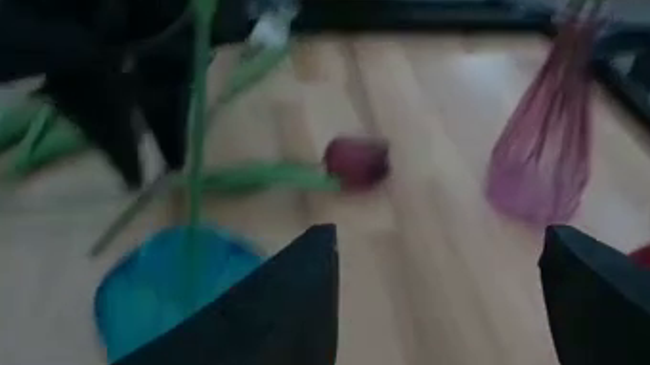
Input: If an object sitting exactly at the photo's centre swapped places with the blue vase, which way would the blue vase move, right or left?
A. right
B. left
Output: A. right
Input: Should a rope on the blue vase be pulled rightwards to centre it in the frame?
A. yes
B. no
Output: A. yes
